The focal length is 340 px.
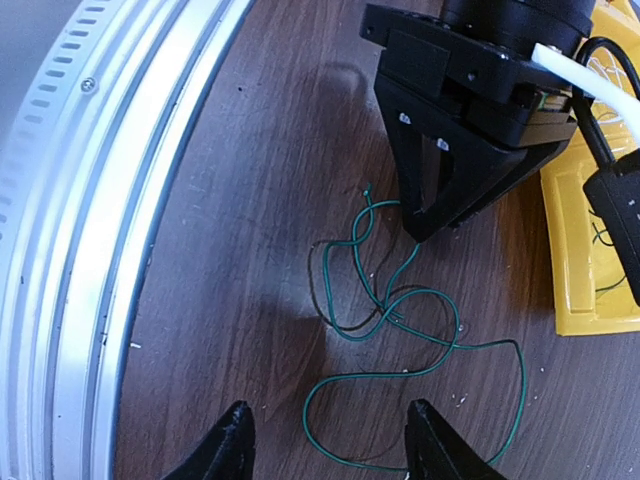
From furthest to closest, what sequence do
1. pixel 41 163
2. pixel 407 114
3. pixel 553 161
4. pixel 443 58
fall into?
pixel 553 161, pixel 41 163, pixel 407 114, pixel 443 58

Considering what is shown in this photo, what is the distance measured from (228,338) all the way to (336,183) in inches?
4.02

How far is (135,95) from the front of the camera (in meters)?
0.17

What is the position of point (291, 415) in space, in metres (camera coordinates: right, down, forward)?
(-0.018, 0.098, 0.169)

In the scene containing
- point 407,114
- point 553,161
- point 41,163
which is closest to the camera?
point 407,114

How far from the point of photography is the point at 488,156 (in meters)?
0.10

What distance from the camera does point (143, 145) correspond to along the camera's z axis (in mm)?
167

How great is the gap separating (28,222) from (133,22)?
0.14 m

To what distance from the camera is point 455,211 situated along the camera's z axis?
13.1 centimetres

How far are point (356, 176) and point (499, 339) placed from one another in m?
0.14

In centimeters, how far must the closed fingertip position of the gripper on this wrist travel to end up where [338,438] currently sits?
10.1

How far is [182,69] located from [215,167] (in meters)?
0.07

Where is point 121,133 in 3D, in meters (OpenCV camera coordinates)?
(-0.117, -0.060, 0.165)

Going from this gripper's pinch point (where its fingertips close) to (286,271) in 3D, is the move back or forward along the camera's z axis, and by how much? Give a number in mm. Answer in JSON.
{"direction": "forward", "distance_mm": 85}

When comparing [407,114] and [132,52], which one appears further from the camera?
[132,52]

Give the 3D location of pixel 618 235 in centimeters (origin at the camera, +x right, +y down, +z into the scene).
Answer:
(9.2, -0.1, 7.9)

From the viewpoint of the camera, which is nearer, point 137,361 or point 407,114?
point 407,114

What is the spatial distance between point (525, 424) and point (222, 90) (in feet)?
1.02

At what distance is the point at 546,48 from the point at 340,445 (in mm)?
210

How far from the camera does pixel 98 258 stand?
6.17 inches

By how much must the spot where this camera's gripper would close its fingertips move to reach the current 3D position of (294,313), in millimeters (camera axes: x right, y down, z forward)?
(-18, -15, 83)

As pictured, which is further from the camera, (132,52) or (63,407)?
(132,52)

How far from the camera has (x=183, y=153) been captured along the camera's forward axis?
17.2cm

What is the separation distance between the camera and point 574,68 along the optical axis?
71mm

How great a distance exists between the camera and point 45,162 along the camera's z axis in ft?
0.50

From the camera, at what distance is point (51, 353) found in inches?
5.66

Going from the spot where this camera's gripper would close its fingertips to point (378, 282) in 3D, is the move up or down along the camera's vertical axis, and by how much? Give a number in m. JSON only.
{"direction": "up", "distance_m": 0.030}
